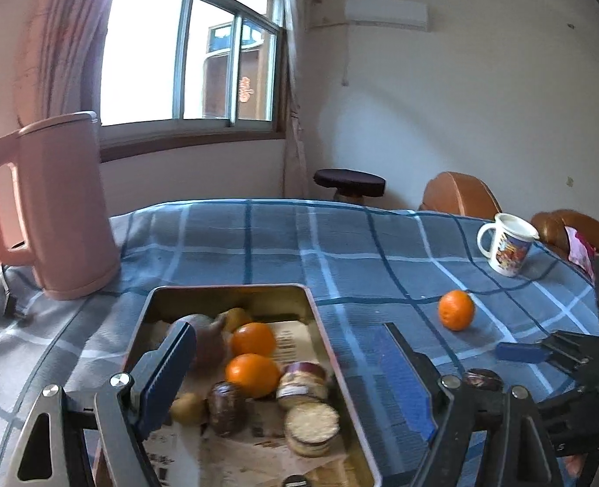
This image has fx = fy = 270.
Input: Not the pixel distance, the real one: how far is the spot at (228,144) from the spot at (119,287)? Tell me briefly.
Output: 1.57 metres or so.
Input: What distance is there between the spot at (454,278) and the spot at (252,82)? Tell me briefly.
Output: Roughly 2.19 metres in a straight line.
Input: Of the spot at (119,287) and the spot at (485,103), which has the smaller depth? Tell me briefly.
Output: Going with the spot at (119,287).
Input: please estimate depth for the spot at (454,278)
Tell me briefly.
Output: Estimated at 0.37 metres.
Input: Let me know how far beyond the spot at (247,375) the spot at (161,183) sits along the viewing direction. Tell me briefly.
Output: Estimated 1.04 metres.
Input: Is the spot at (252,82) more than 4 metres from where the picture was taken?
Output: no
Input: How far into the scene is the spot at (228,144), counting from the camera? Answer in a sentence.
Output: The spot at (228,144) sits about 1.66 metres away.
